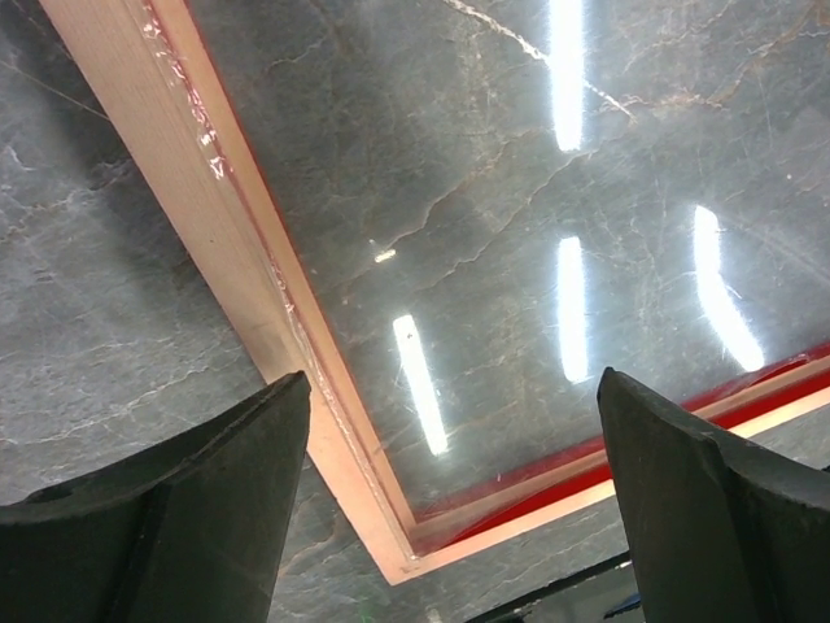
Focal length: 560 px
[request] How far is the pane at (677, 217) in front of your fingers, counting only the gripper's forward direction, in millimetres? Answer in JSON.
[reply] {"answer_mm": 69}
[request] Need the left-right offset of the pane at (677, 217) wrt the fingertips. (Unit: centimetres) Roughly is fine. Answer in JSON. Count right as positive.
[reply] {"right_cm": 8}
